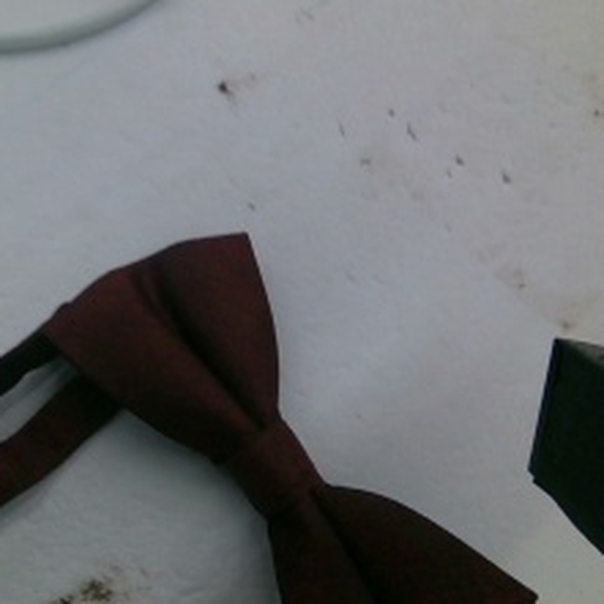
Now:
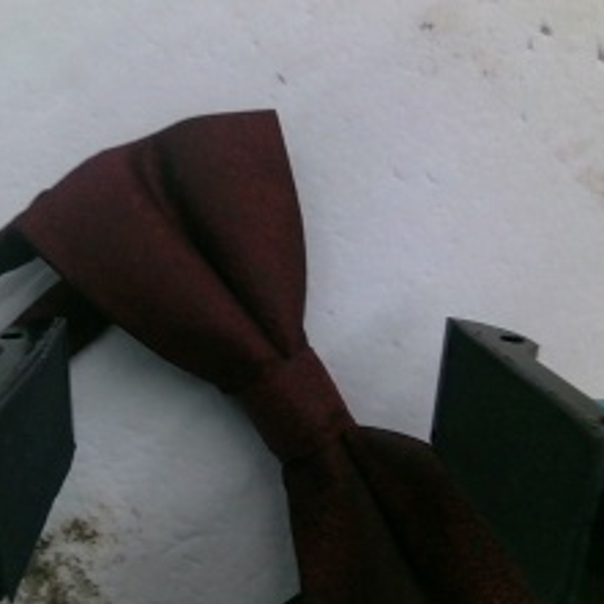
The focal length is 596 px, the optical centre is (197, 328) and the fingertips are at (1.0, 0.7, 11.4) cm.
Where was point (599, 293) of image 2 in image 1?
[524, 368]
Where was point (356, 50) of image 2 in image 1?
[311, 183]
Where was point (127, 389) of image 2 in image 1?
[135, 465]
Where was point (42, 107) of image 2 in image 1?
[60, 237]
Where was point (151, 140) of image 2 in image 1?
[149, 260]
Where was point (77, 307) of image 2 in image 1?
[93, 396]
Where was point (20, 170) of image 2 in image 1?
[43, 288]
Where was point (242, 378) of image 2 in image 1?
[228, 448]
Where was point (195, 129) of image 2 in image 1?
[184, 250]
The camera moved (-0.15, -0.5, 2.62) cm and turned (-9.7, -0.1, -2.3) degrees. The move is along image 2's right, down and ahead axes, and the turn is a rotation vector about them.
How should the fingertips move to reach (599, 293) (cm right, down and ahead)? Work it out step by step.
Same point in image 1: (524, 368)
Lens distortion: small
With the camera's turn undone = (524, 368) rotated by (9.7, 0.1, 2.3) degrees = (526, 280)
Parallax in x = 526 - 599 = -73 px
Pixels from centre = 526 - 197 = 329 px
Depth = (focal length * move right - pixels from centre * move ahead) / parallax = (596 * (-0.15) - 329 * 2.62) / (-73) = (-89.4 - 861.98) / (-73) = -951.38 / (-73) = 13.0 cm
Right of the camera = (x - centre x) * depth / focal length = (599 - 197) * 13.0 / 596 = 8.8 cm
Down from the camera = (y - centre y) * depth / focal length = (293 - 328) * 13.0 / 596 = -0.8 cm
Offset = (right, down, depth) - fingertips = (8.8, -0.8, 13.0) - (1.0, 0.7, 11.4) = (7.8, -1.5, 1.6) cm
If I closed now, would that point be between the fingertips? no
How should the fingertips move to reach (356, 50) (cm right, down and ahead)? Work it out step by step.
Same point in image 1: (311, 183)
Lens distortion: small
With the camera's turn undone = (311, 183) rotated by (9.7, 0.1, 2.3) degrees = (327, 76)
Parallax in x = 327 - 356 = -29 px
Pixels from centre = 327 - 197 = 130 px
Depth = (focal length * move right - pixels from centre * move ahead) / parallax = (596 * (-0.15) - 130 * 2.62) / (-29) = (-89.4 - 340.6) / (-29) = -430 / (-29) = 14.8 cm
Right of the camera = (x - centre x) * depth / focal length = (356 - 197) * 14.8 / 596 = 3.9 cm
Down from the camera = (y - centre y) * depth / focal length = (50 - 328) * 14.8 / 596 = -6.9 cm
Offset = (right, down, depth) - fingertips = (3.9, -6.9, 14.8) - (1.0, 0.7, 11.4) = (2.9, -7.6, 3.4) cm
If I closed now, would that point be between the fingertips? no
